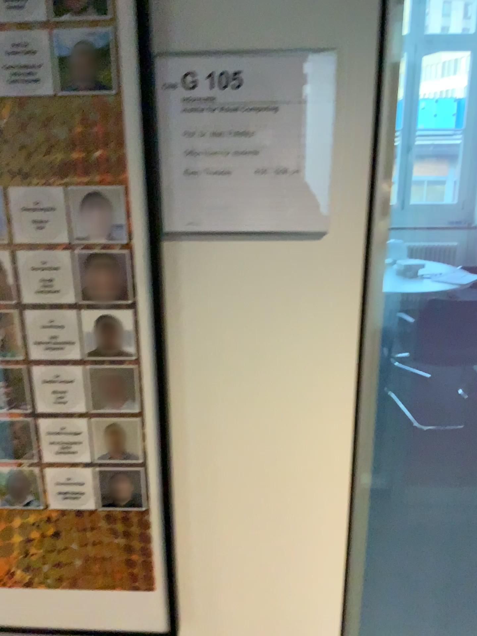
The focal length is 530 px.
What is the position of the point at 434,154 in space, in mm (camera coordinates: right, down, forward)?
(782, -622, 2109)

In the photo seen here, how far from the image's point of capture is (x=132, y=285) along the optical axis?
0.70 m

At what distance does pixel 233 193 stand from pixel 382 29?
0.26m

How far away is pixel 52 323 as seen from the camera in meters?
0.72

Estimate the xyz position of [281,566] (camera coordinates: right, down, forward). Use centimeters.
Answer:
(7, 40, 84)

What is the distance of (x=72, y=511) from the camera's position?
80cm

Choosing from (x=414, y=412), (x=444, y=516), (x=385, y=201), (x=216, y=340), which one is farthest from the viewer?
(x=414, y=412)

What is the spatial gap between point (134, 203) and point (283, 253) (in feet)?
0.66

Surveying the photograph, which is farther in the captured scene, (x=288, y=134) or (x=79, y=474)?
(x=79, y=474)

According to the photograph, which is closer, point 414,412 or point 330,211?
point 330,211

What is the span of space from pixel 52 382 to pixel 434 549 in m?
2.08

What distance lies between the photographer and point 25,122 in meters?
0.64

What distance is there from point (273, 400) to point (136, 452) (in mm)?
211

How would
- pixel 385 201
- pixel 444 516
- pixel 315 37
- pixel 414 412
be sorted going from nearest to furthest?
pixel 315 37, pixel 385 201, pixel 444 516, pixel 414 412

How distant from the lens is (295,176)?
0.66 meters

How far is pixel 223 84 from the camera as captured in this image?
0.64 meters

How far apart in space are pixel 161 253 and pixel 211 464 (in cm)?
32

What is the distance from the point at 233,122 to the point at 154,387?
0.37 m

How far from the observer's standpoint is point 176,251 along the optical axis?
2.31 feet

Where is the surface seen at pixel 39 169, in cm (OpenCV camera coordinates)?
(-24, -18, 66)

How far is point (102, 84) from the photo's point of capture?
626 millimetres

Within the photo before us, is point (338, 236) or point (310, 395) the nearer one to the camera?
point (338, 236)

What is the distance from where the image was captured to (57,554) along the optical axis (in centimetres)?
82
